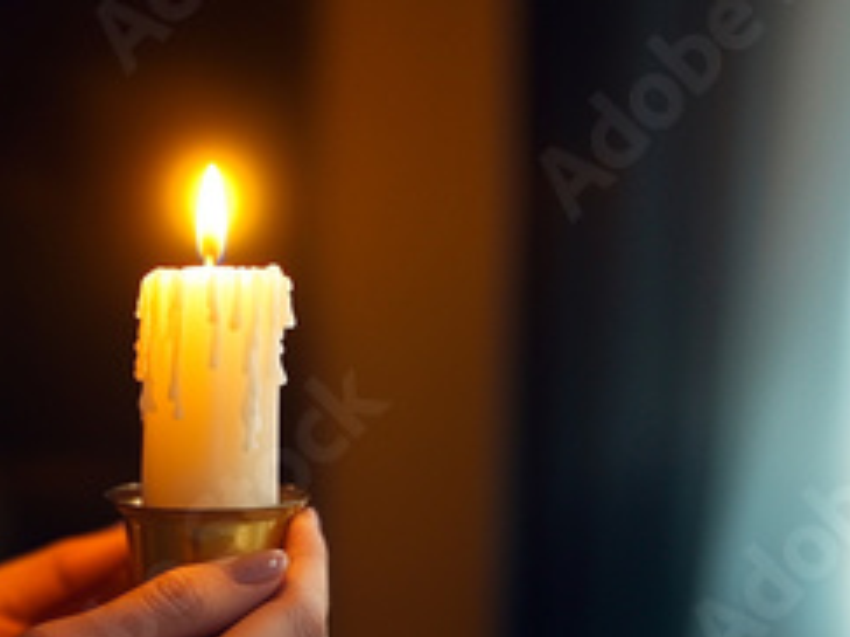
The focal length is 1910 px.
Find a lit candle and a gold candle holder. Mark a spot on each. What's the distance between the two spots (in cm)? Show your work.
Lit candle: pixel (211, 372), depth ≈ 48.6 cm
Gold candle holder: pixel (201, 530), depth ≈ 49.7 cm
Difference across the image ≈ 4.0 cm
Depth difference = 49.7 - 48.6 = 1.1 cm
Total distance = sqrt(difference across the image^2 + depth difference^2) = sqrt(4.0^2 + 1.1^2) = 4.1 cm
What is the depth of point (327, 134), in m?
0.734
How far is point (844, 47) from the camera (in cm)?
60.2
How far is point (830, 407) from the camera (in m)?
0.617
